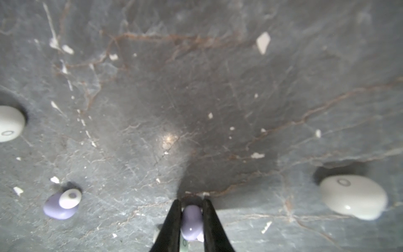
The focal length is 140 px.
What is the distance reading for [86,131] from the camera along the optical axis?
0.081 m

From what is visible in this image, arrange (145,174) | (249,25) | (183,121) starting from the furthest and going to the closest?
(145,174), (183,121), (249,25)

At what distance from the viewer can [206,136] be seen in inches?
2.80

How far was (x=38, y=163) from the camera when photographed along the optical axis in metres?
0.102

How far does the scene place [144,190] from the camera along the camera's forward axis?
9.8 cm

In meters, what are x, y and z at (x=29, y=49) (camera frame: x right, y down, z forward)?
(-0.074, -0.033, 0.064)

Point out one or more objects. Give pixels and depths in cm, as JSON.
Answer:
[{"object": "white bud", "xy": [353, 199], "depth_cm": 6.2}, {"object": "lavender earbud", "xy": [191, 220], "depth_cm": 8.7}]

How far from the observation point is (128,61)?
2.36 inches

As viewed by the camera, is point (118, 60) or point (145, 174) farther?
point (145, 174)

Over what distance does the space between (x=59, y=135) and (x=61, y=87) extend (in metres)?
0.032

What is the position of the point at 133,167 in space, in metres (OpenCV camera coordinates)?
(-0.038, 0.024, 0.089)

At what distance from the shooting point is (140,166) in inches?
3.44

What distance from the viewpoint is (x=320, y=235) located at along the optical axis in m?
0.093

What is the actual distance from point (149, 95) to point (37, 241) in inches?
9.91

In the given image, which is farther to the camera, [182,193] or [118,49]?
[182,193]

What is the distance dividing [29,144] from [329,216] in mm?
195

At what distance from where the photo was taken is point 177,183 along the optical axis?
0.090 m

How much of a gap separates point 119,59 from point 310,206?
125 mm
